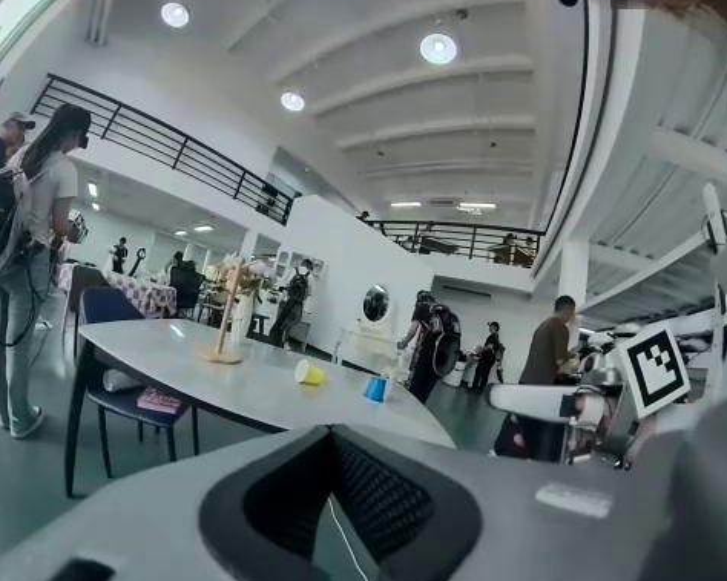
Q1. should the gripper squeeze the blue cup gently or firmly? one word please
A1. gently

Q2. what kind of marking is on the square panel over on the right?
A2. it has a blocky black and white pattern, like a printed marker tag.

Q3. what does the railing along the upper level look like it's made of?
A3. it looks like it's made of dark painted metal.

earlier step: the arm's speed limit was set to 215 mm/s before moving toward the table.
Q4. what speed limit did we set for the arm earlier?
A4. the arm's speed limit was set to 215 mm/s.

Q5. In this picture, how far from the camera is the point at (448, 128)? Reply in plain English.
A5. Depth: 5.12 m.

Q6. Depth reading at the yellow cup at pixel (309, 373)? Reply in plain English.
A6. 0.67 m from the camera.

